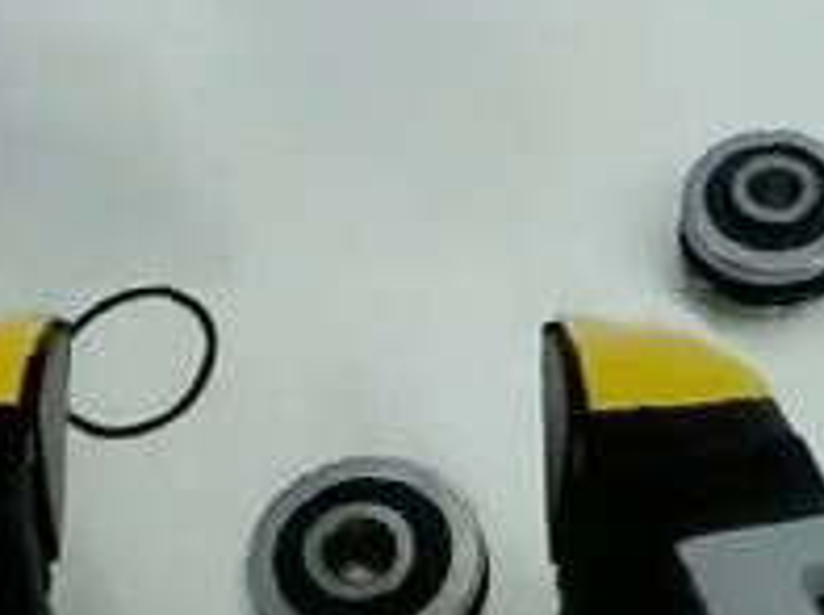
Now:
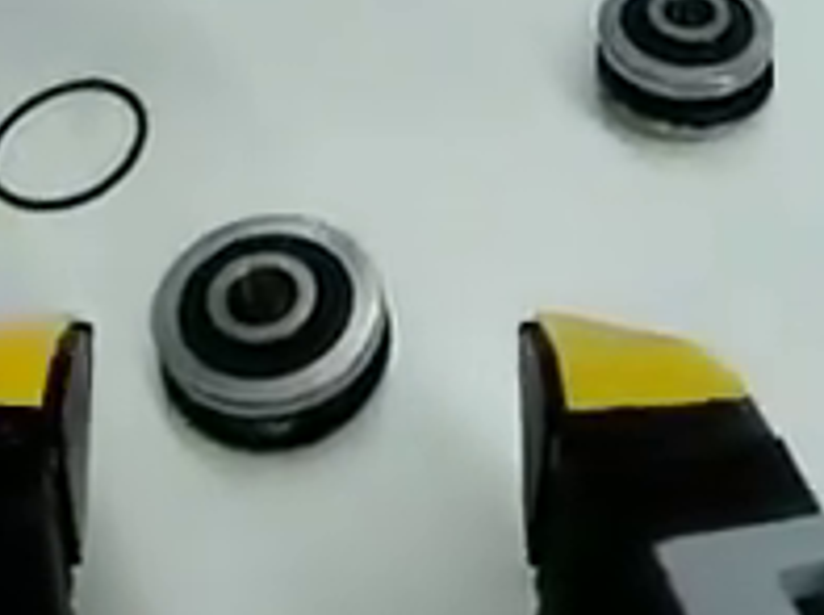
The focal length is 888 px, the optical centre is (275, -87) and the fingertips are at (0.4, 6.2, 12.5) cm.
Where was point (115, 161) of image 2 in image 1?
[184, 384]
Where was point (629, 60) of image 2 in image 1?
[711, 246]
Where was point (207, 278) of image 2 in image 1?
[301, 528]
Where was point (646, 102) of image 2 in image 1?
[730, 289]
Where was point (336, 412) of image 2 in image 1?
out of view
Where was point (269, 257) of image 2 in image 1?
[364, 507]
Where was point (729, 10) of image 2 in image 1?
[815, 183]
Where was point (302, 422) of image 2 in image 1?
out of view
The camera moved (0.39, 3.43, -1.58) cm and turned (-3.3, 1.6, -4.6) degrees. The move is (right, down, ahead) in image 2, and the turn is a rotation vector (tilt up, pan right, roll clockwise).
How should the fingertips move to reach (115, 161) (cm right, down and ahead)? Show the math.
In image 1: (184, 384)
Lens distortion: too large to triangulate
Depth by eye ≈ 20.3 cm
Right of the camera ≈ -3.8 cm
Down from the camera ≈ 5.9 cm
From the fingertips = (right, down, depth) - fingertips = (-3.8, 5.9, 20.3) - (0.4, 6.2, 12.5) = (-4.2, -0.3, 7.8) cm
If I closed now, would that point be between the fingertips? no
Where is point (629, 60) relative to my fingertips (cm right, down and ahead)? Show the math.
In image 1: (711, 246)
Lens distortion: too large to triangulate
Depth by eye ≈ 17.7 cm
Right of the camera ≈ 7.5 cm
Down from the camera ≈ 3.1 cm
From the fingertips = (right, down, depth) - fingertips = (7.5, 3.1, 17.7) - (0.4, 6.2, 12.5) = (7.1, -3.1, 5.2) cm
If I closed now, would that point be between the fingertips? no
